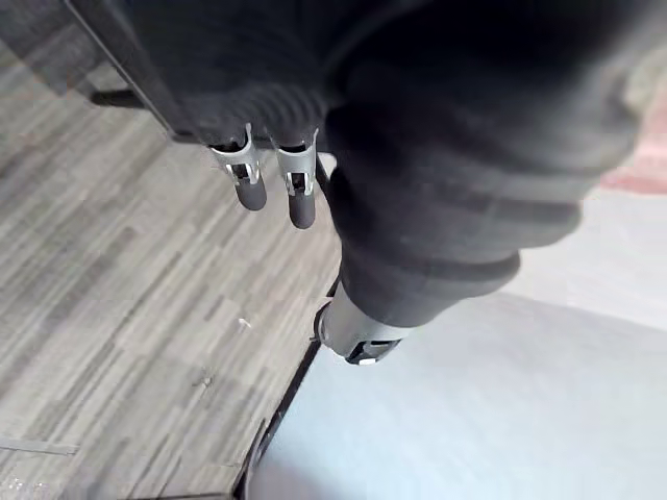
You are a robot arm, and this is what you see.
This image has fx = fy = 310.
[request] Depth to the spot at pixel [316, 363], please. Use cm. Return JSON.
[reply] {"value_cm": 133.2}
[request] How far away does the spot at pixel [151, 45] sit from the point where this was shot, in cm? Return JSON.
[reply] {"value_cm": 8.8}
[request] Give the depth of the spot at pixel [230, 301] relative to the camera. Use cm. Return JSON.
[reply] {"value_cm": 100.6}
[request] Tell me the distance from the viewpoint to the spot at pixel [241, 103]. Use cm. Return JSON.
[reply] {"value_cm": 10.7}
